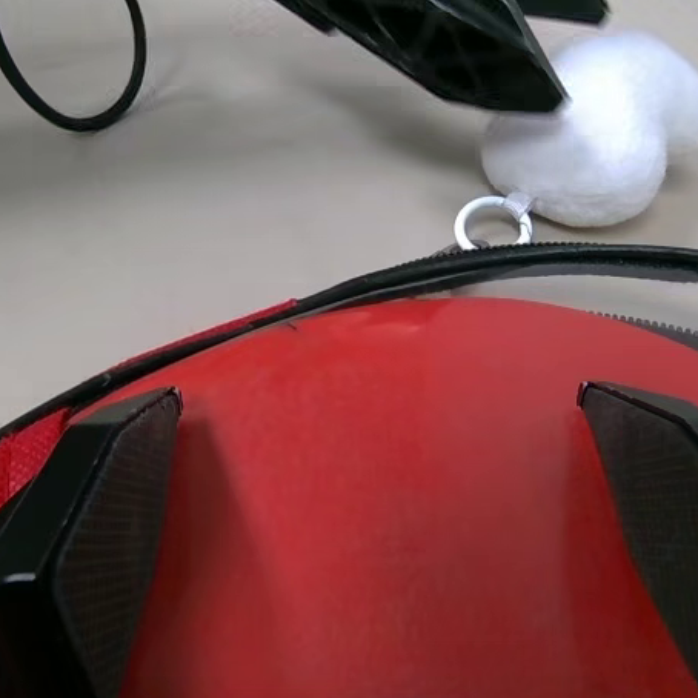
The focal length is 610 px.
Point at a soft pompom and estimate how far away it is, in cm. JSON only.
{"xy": [592, 160], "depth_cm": 16.1}
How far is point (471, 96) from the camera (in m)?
0.17
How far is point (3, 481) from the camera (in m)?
0.10
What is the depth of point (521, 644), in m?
0.08
